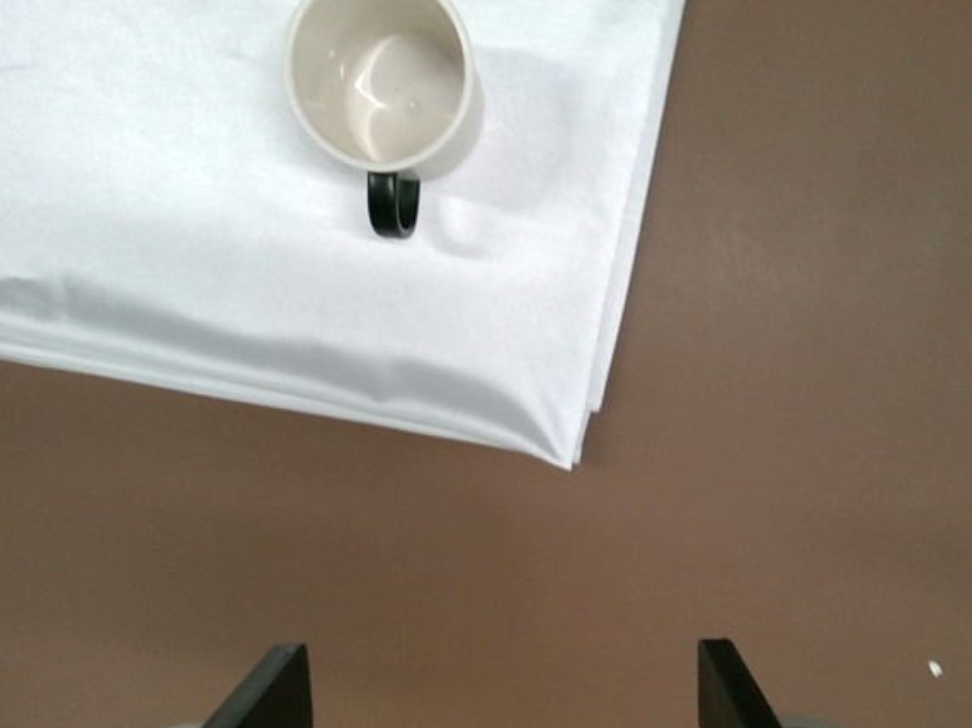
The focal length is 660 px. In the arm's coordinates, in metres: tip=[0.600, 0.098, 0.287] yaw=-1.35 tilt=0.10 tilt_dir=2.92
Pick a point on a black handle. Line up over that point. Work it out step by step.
Black handle: pixel (392, 194)
Where the gripper would land: (544, 417)
Offset right in the picture ~ -0.077 m
Offset up in the picture ~ 0.135 m
Picture right, in the arm's axes = (cos(yaw), sin(yaw)) = (cos(-1.35), sin(-1.35)) = (0.219, -0.976)
Picture up, in the arm's axes = (-sin(yaw), cos(yaw)) = (0.976, 0.219)
Move = offset right * picture right + offset up * picture up = -0.077 * (0.219, -0.976) + 0.135 * (0.976, 0.219) = (0.115, 0.105) m
Target = tip + move = (0.600, 0.098) + (0.115, 0.105) = (0.715, 0.203) m
Length of the move = sqrt(0.115**2 + 0.105**2) = 0.156 m
Lined up to begin with (within 0.02 m)? 0.156 >= 0.02, so no
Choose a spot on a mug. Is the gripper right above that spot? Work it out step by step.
Mug: pixel (383, 85)
Where the gripper would land: (544, 417)
Offset right in the picture ~ -0.097 m
Offset up in the picture ~ 0.208 m
Picture right, in the arm's axes = (cos(yaw), sin(yaw)) = (cos(-1.35), sin(-1.35)) = (0.219, -0.976)
Picture up, in the arm's axes = (-sin(yaw), cos(yaw)) = (0.976, 0.219)
Move = offset right * picture right + offset up * picture up = -0.097 * (0.219, -0.976) + 0.208 * (0.976, 0.219) = (0.182, 0.140) m
Target = tip + move = (0.600, 0.098) + (0.182, 0.140) = (0.782, 0.238) m
Length of the move = sqrt(0.182**2 + 0.140**2) = 0.230 m
Lined up (within 0.02 m)? 0.230 >= 0.02, so no
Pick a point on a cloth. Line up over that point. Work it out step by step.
Cloth: pixel (191, 250)
Where the gripper would land: (544, 417)
Offset right in the picture ~ -0.226 m
Offset up in the picture ~ 0.110 m
Picture right, in the arm's axes = (cos(yaw), sin(yaw)) = (cos(-1.35), sin(-1.35)) = (0.219, -0.976)
Picture up, in the arm's axes = (-sin(yaw), cos(yaw)) = (0.976, 0.219)
Move = offset right * picture right + offset up * picture up = -0.226 * (0.219, -0.976) + 0.110 * (0.976, 0.219) = (0.058, 0.245) m
Target = tip + move = (0.600, 0.098) + (0.058, 0.245) = (0.658, 0.343) m
Length of the move = sqrt(0.058**2 + 0.245**2) = 0.252 m
Lined up to begin with (within 0.02 m)? 0.252 >= 0.02, so no
